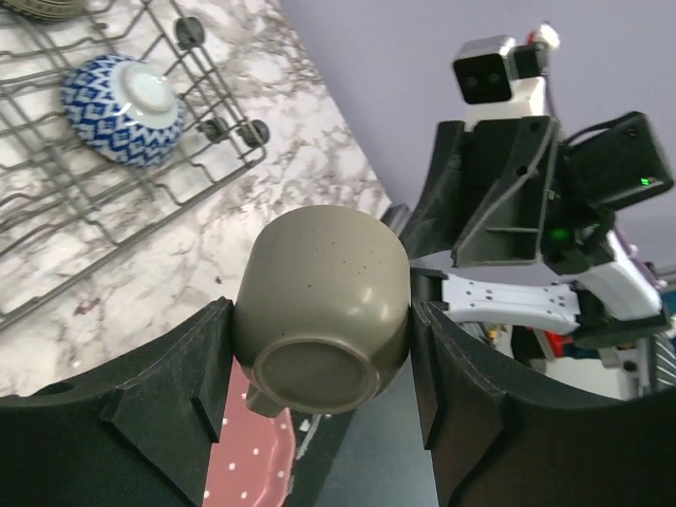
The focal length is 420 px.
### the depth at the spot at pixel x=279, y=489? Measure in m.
0.415

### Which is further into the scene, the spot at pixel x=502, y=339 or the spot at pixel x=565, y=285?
spot at pixel x=502, y=339

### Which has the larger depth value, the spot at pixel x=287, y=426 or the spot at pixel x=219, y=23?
spot at pixel x=219, y=23

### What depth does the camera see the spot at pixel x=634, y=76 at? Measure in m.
0.613

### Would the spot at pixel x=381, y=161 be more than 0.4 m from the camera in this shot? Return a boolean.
True

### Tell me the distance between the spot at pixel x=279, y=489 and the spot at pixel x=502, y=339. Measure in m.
0.890

